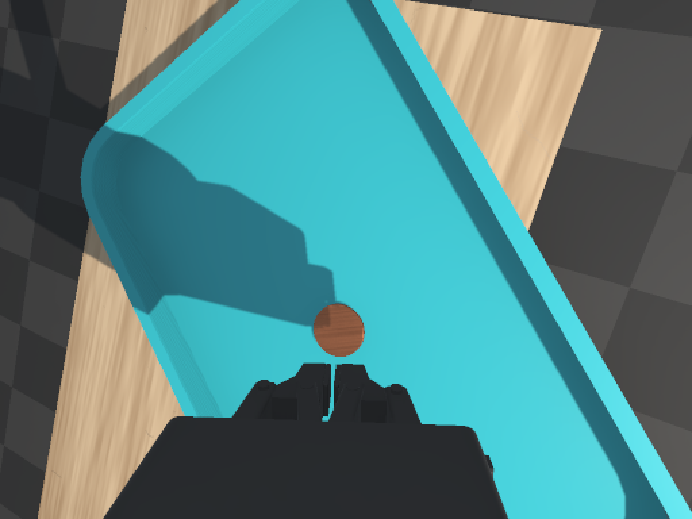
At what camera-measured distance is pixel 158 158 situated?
0.759ft

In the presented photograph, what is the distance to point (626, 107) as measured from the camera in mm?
161

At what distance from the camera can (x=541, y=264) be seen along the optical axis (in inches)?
6.20

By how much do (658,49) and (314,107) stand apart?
0.138m

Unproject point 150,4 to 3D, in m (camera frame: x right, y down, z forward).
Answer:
(-0.105, -0.137, 0.228)

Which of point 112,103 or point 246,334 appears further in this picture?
point 112,103

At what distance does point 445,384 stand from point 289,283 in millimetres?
87

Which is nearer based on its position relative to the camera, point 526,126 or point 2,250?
point 526,126

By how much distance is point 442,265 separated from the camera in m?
0.185

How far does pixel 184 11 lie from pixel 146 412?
227 mm

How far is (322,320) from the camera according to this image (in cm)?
20.5

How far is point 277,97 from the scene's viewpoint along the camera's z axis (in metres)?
0.205

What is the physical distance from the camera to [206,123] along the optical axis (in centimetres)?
22.0

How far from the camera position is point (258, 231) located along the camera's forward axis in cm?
21.4

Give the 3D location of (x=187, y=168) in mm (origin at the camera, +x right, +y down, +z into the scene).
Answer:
(-85, -49, 226)

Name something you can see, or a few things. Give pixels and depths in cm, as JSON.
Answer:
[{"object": "tray", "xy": [368, 220], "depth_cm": 19.5}, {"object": "coin", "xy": [338, 330], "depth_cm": 20.2}]

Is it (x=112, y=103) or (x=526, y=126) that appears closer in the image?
(x=526, y=126)

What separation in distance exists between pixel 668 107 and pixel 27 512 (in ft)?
1.444
